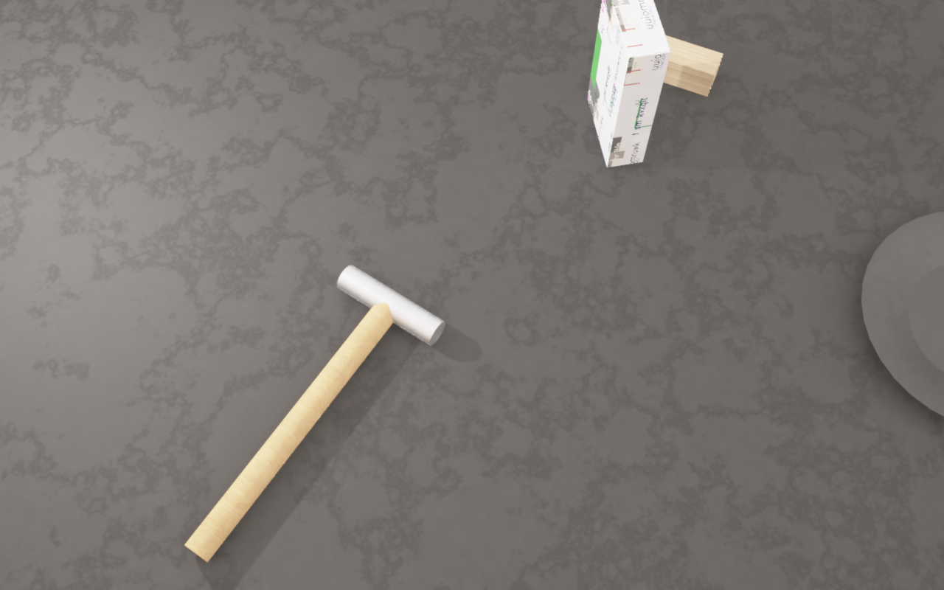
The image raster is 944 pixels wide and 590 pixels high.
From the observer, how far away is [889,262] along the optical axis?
3.129 feet

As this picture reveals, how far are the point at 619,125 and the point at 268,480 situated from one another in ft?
1.556

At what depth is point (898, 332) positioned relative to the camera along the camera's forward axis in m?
0.927

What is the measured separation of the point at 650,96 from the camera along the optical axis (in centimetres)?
92.4

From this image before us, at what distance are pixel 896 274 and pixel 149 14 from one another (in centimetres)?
86.1

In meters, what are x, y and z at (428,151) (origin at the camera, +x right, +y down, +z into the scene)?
(-0.047, -0.153, 1.036)

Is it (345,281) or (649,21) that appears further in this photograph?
(345,281)

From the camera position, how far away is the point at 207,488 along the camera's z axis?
2.884 feet

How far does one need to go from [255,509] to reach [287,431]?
75 mm

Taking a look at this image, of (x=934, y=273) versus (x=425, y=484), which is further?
(x=934, y=273)

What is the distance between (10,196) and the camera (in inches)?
40.08

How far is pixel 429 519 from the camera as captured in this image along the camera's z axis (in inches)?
34.02

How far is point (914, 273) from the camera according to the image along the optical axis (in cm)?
95.8

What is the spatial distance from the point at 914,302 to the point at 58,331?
83.3cm

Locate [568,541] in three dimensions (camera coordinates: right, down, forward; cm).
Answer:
(8.5, 21.6, 85.4)

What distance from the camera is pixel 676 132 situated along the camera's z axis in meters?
1.043

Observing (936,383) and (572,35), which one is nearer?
(936,383)
